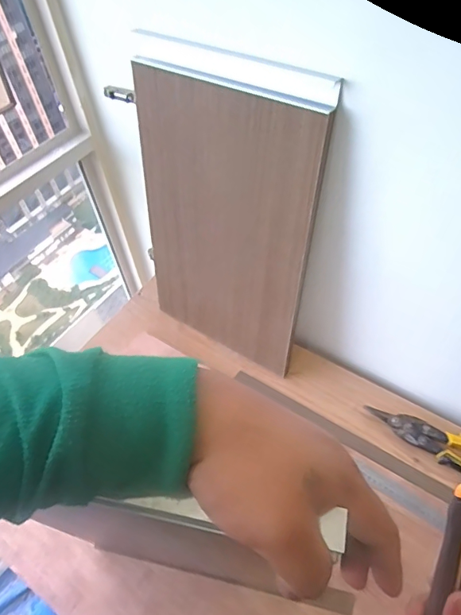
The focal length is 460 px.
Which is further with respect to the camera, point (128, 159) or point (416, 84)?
point (128, 159)

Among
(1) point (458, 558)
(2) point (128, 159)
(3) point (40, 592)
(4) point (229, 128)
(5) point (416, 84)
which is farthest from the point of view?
(2) point (128, 159)

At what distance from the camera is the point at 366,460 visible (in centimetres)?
81.2

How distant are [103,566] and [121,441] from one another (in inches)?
24.60

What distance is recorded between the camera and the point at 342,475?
221 millimetres

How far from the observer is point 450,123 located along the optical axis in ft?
3.016

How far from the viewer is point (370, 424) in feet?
2.722

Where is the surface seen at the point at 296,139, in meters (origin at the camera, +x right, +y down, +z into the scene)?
(0.085, -0.216, 0.589)

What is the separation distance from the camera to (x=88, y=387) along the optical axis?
0.701ft

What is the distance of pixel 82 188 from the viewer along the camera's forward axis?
1.013 meters

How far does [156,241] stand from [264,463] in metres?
0.747

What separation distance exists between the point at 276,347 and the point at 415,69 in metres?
0.609

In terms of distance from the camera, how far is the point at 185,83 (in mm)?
644

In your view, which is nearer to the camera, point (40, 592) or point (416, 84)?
point (40, 592)

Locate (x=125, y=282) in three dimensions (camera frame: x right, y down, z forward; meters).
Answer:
(-0.280, -0.067, 1.229)

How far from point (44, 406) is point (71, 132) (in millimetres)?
851

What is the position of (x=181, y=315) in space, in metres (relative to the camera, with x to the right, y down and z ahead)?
(-0.107, 0.016, 0.998)

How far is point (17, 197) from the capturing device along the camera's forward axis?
0.899 m

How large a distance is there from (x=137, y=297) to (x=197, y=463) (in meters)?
0.871

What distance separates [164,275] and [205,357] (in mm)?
191

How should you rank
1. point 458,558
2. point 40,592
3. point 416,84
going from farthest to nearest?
point 416,84 → point 40,592 → point 458,558

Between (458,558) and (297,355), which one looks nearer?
(458,558)

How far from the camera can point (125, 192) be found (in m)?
1.081
